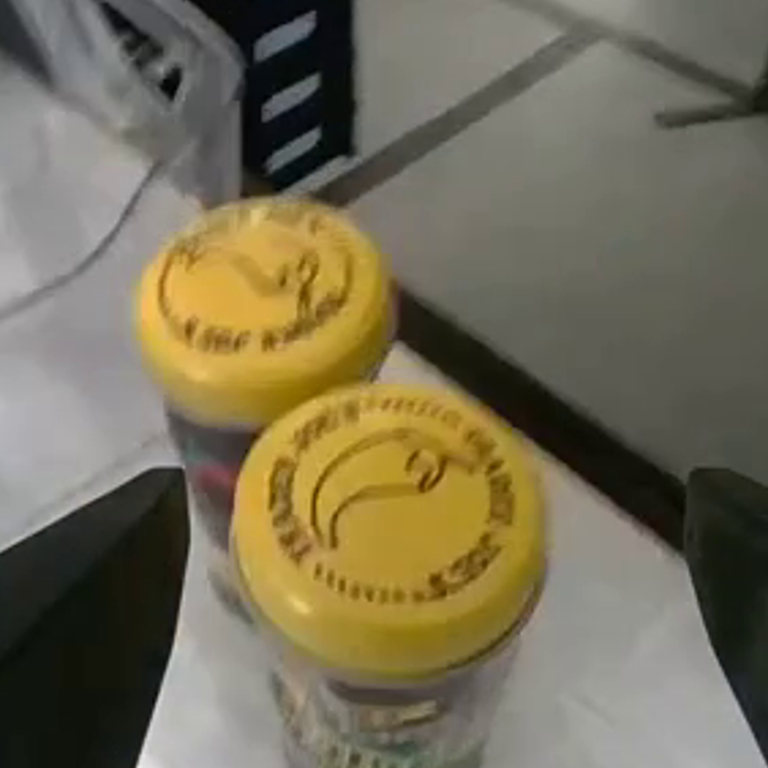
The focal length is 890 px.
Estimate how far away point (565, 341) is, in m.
1.369
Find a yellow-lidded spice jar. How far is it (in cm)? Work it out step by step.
Pixel: (265, 295)
Opposite edges: (169, 429), (345, 220)
Size in the image = sqrt((345 - 169)**2 + (429 - 220)**2) = 273 px
Actual size ~ 5.7 cm
Distance from the camera = focal length * actual size / size in the image = 890 * 5.7 / 273 = 18.6 cm
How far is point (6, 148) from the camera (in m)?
0.372
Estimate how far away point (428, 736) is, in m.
0.150
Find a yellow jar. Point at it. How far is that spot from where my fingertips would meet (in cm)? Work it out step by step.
Where the fingertips would meet: at (447, 513), depth ~ 11.0 cm
Yellow jar: at (388, 516), depth ~ 13.0 cm
Ahead = object depth - fingertip depth = 13.0 - 11.0 = 2.0 cm
Right of the fingertips ~ -0.7 cm
Down from the fingertips ~ 0.4 cm
Total distance = sqrt(ahead**2 + right**2 + down**2) = sqrt(2.0**2 + (-0.7)**2 + 0.4**2) = 2.2 cm
